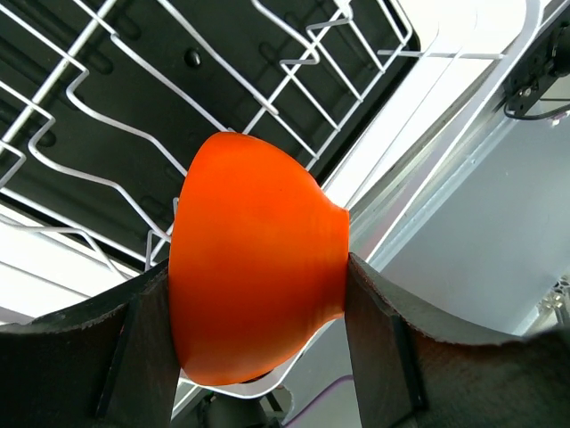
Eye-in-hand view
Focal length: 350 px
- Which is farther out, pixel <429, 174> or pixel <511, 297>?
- Pixel <511, 297>.
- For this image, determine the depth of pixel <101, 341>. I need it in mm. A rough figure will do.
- Estimated at 70mm.
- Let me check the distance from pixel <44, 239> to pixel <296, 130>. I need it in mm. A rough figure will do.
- Best guess: 211mm.
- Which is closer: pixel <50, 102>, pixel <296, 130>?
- Pixel <50, 102> is nearer.
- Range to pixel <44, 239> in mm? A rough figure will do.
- It's 250mm away.
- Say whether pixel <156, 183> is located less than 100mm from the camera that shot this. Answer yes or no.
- no
